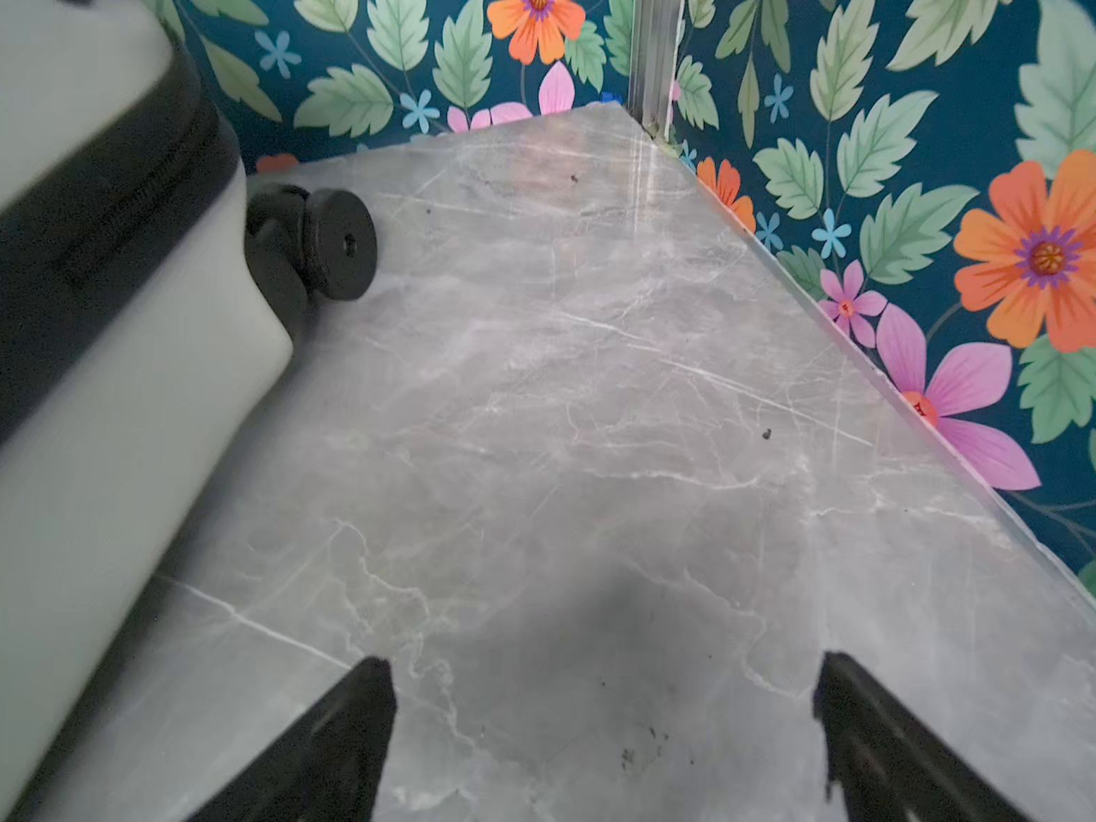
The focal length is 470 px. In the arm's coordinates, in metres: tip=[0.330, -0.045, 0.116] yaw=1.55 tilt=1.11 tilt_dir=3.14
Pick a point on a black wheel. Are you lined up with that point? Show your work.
Black wheel: at (334, 245)
Where the gripper would land if lowered straight down: (604, 729)
Gap right in the picture: about -0.147 m
Gap up in the picture: about 0.212 m
Picture right, in the arm's axes = (cos(yaw), sin(yaw)) = (cos(1.55), sin(1.55)) = (0.021, 1.000)
Picture up, in the arm's axes = (-sin(yaw), cos(yaw)) = (-1.000, 0.021)
Move = gap right * picture right + gap up * picture up = -0.147 * (0.021, 1.000) + 0.212 * (-1.000, 0.021) = (-0.215, -0.143) m
New position = tip + move = (0.330, -0.045) + (-0.215, -0.143) = (0.115, -0.188) m
Length of the move = sqrt((-0.215)^2 + (-0.143)^2) = 0.258 m
Lined up (within 0.02 m)? 0.258 >= 0.02, so no
